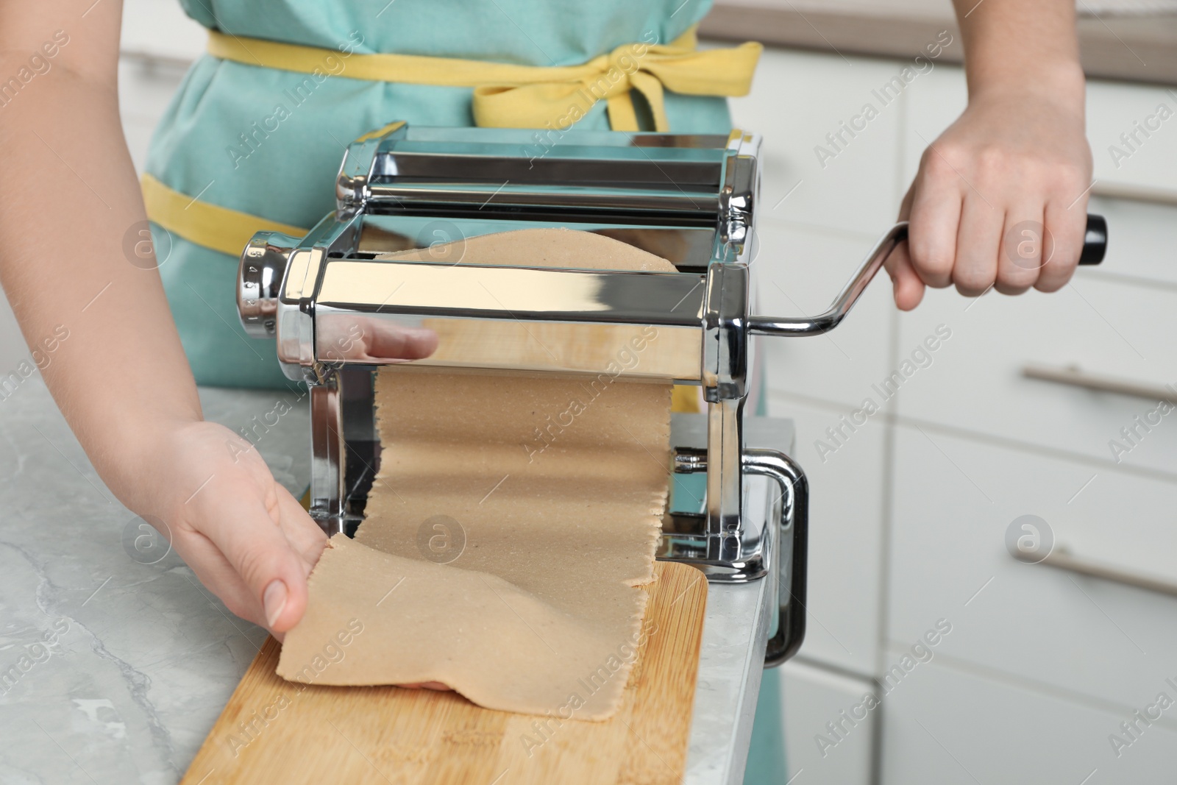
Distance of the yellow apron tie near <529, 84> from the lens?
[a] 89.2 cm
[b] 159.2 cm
a
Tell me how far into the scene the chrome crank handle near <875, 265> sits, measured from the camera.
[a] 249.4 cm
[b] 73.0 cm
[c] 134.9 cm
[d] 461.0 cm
b
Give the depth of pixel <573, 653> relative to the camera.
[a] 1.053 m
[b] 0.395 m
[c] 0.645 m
c
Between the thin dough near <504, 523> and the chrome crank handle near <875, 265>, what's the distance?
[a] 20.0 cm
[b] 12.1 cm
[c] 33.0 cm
a
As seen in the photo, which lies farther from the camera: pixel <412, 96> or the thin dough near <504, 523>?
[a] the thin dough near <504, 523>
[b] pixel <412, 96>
b
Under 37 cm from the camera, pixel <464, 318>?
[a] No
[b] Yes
a
